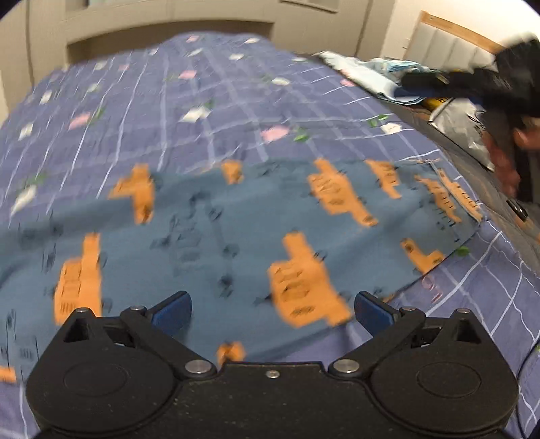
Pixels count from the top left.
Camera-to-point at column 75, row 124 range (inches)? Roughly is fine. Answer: I'd estimate 12 inches.
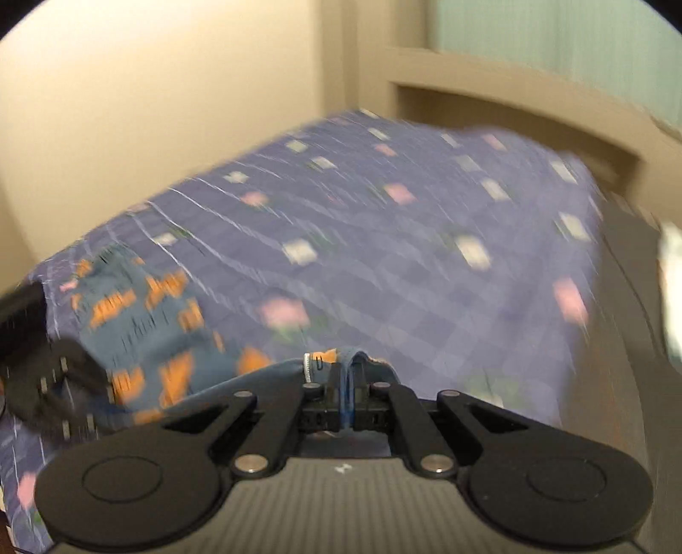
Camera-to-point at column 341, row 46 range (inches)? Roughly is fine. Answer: I'd estimate 57 inches.
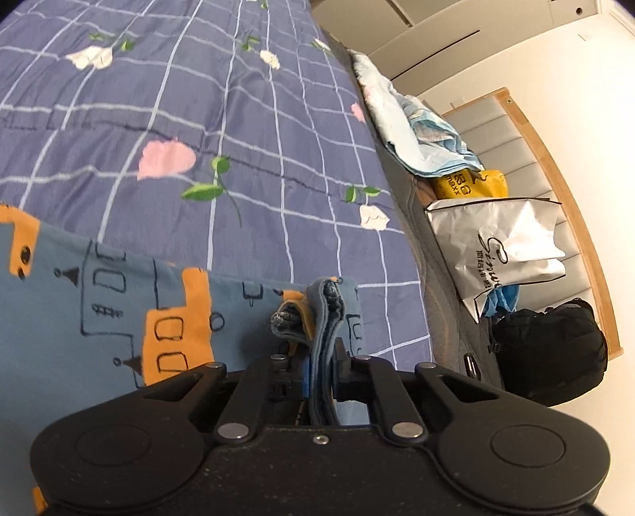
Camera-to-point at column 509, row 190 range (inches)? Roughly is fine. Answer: I'd estimate 46 inches.
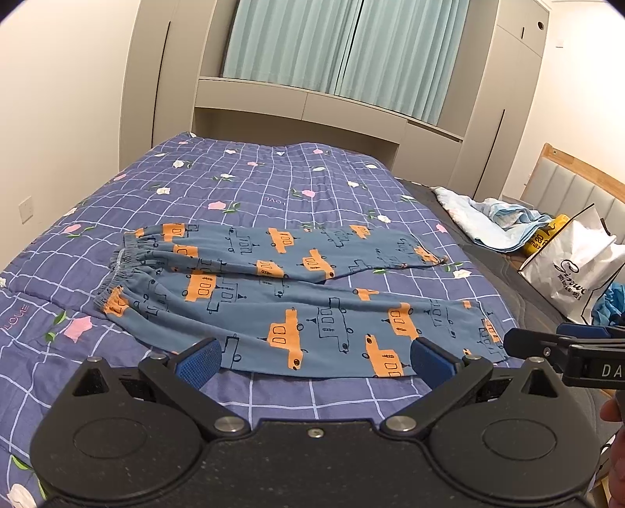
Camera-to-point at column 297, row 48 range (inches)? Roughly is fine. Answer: I'd estimate 68 inches.
